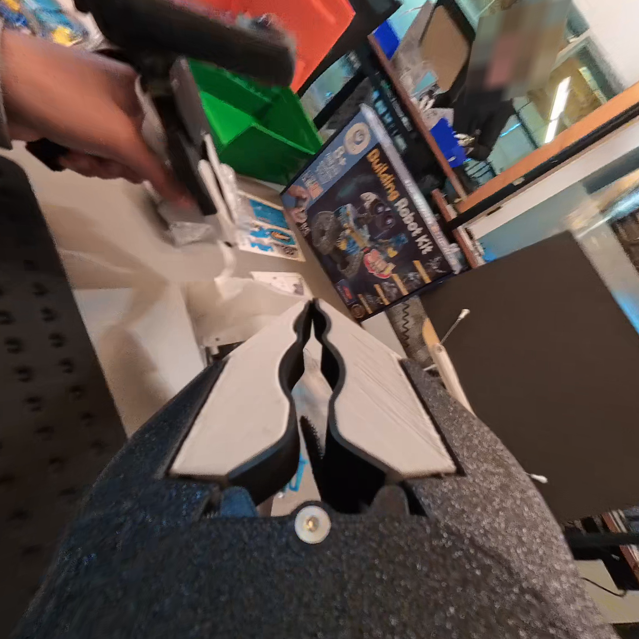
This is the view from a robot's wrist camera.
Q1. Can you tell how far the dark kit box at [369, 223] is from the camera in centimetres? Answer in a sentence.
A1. That's 57.4 centimeters.

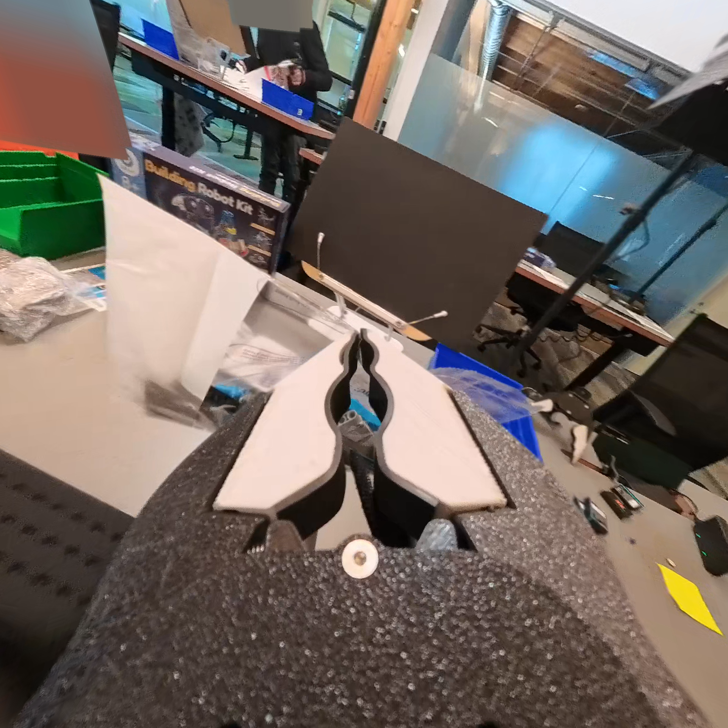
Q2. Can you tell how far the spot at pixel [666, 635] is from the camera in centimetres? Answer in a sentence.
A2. That's 46.3 centimeters.

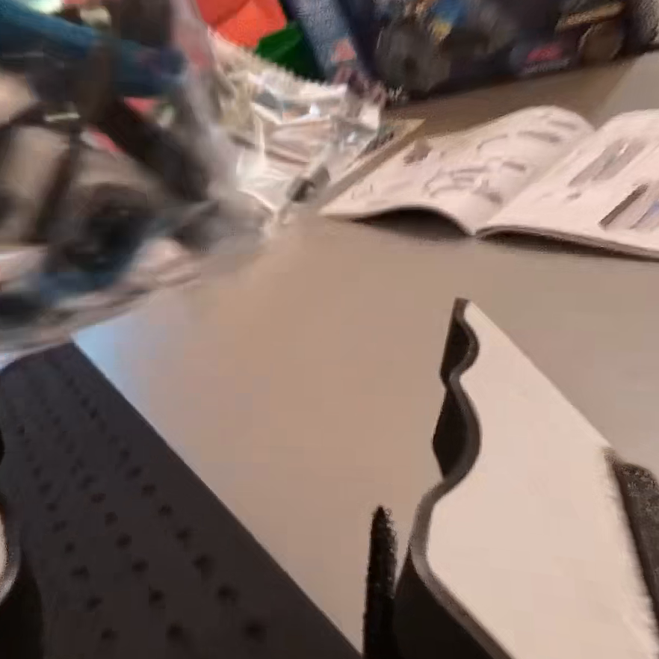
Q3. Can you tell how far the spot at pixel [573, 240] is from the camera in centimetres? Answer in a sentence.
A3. That's 37.4 centimeters.

